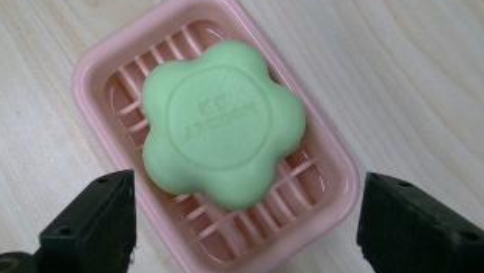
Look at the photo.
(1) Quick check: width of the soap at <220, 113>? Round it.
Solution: Around 6 centimeters.
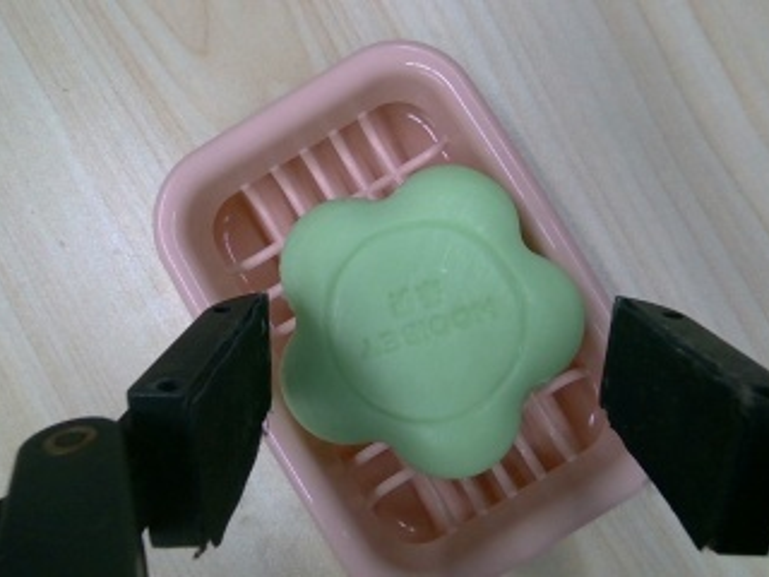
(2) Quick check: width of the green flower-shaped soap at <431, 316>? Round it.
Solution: Around 6 centimeters.
